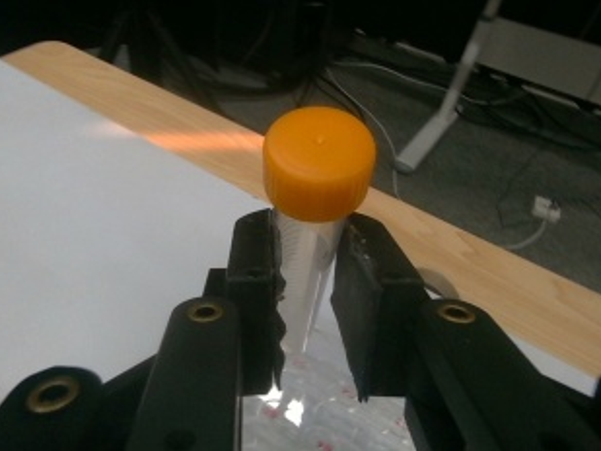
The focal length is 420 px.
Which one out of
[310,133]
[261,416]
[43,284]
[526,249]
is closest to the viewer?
[310,133]

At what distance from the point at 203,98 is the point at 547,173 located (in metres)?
1.213

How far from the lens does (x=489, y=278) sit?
0.352m

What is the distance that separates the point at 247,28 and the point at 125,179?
1248 mm

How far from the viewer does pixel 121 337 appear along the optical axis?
25.1cm

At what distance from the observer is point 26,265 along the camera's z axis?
0.275m

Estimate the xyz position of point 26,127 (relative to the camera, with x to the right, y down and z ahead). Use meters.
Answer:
(-0.256, -0.092, 0.372)

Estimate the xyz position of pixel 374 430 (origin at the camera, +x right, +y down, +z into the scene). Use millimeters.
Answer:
(29, 81, 170)

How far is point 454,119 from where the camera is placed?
1.660 m

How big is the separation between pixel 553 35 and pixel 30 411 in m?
1.608

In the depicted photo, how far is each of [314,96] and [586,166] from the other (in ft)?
3.293

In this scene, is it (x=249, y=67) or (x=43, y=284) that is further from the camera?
(x=249, y=67)

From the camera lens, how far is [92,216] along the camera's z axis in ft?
1.024

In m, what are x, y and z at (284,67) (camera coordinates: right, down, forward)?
(-0.059, -0.575, 1.533)

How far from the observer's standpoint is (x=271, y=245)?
3.27 inches

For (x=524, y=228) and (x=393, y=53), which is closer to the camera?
(x=524, y=228)

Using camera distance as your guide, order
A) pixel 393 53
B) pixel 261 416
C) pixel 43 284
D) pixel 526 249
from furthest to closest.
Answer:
pixel 393 53, pixel 526 249, pixel 43 284, pixel 261 416

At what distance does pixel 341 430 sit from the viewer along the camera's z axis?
0.168 metres

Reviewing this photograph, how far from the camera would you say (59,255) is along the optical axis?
11.20 inches

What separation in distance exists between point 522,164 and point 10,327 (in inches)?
64.02

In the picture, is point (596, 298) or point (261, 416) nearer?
point (261, 416)

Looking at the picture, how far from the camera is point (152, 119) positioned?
17.28 inches

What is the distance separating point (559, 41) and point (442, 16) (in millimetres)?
676
